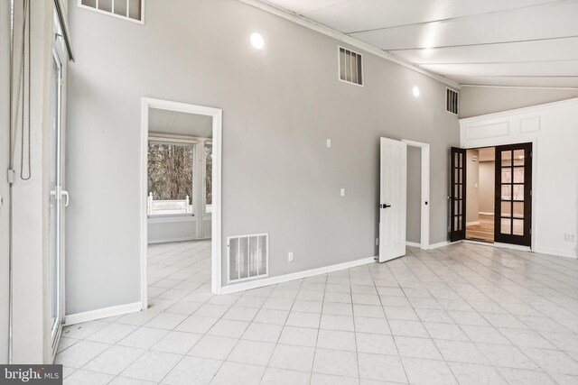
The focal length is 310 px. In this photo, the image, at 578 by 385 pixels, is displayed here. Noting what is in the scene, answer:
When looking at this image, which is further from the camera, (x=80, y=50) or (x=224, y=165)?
(x=224, y=165)

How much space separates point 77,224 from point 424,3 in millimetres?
4083

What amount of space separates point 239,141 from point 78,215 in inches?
68.6

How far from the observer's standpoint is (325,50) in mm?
4281

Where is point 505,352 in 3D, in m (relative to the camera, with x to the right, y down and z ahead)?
(1.57, 1.17, 2.22)

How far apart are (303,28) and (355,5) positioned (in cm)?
80

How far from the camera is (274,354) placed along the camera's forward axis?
7.22ft

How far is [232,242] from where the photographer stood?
3514mm

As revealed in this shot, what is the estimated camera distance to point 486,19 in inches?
135

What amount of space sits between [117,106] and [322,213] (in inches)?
108

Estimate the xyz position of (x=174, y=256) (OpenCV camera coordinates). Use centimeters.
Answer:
(-197, 111, 527)

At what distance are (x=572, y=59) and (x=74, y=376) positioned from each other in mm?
6329

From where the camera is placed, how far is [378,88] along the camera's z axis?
4953 millimetres

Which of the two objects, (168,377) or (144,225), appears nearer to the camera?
(168,377)

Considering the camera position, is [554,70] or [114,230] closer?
[114,230]

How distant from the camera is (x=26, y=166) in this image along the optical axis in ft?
4.94

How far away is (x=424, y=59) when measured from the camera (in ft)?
16.5

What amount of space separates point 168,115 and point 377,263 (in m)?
4.38

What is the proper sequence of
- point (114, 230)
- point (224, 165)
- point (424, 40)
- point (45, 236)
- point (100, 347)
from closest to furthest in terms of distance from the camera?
1. point (45, 236)
2. point (100, 347)
3. point (114, 230)
4. point (224, 165)
5. point (424, 40)

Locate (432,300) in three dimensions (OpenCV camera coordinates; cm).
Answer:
(153, 116, 327)

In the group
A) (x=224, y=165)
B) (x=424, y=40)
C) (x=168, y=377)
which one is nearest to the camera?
(x=168, y=377)

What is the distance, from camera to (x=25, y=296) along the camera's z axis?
1.51 m

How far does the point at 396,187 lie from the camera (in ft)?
16.7
